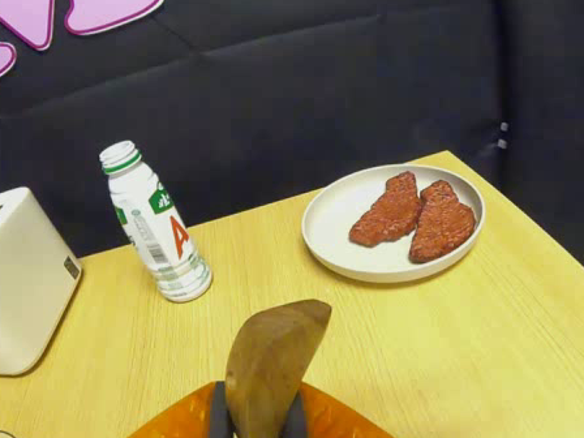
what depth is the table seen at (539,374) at It's 254mm away.
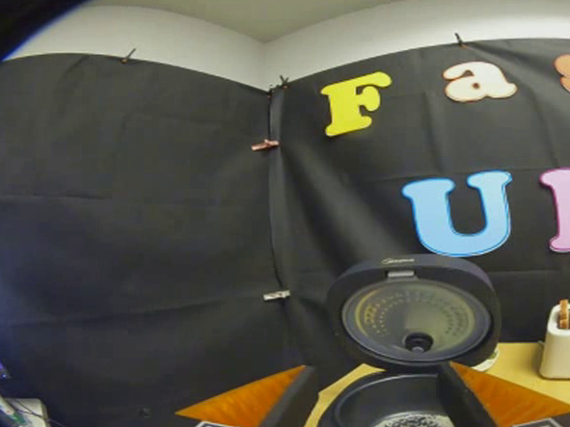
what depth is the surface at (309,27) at It's 1364mm away.
